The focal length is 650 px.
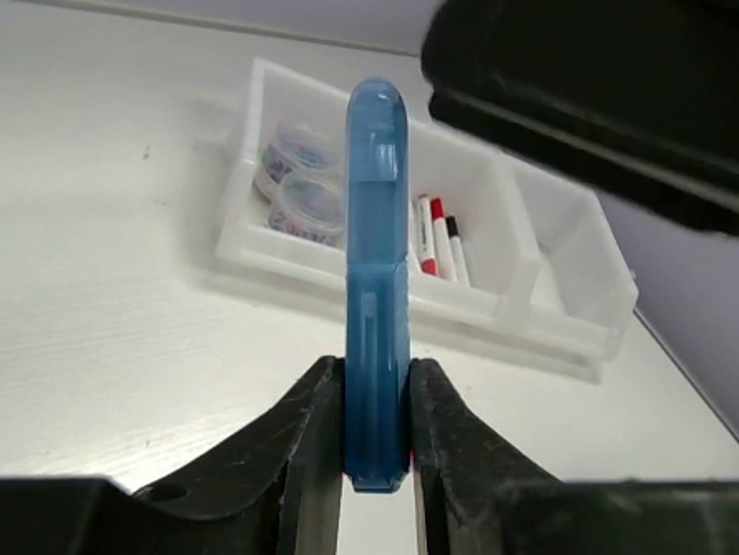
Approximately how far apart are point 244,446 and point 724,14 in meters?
0.09

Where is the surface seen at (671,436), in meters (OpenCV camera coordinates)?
(0.277, 0.145, 0.575)

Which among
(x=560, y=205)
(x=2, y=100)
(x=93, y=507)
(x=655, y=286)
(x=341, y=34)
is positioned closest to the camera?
(x=93, y=507)

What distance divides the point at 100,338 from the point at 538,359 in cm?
35.4

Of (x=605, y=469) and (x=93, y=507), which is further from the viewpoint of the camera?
(x=605, y=469)

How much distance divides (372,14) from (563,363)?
19.65 inches

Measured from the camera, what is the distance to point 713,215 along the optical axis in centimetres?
16.1

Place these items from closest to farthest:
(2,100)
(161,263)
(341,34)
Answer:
(161,263), (2,100), (341,34)

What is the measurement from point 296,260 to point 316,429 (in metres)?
0.36

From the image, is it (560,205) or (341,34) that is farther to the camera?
(341,34)

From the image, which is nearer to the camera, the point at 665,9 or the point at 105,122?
the point at 665,9

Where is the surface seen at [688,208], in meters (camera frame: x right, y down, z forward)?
(0.082, -0.018, 0.164)

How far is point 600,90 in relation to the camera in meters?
0.09

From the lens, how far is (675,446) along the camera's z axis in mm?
568

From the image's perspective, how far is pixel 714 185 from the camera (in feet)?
0.28

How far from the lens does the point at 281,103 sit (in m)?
0.53

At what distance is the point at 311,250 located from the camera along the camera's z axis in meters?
0.46

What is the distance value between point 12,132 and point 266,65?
0.19m

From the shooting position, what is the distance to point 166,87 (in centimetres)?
58.3

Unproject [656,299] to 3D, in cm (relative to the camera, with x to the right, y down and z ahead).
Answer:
(32.9, 2.6, 72.5)

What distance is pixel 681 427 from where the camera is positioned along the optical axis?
1.935 ft

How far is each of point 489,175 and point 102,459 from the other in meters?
0.40

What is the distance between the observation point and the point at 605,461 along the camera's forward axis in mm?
513
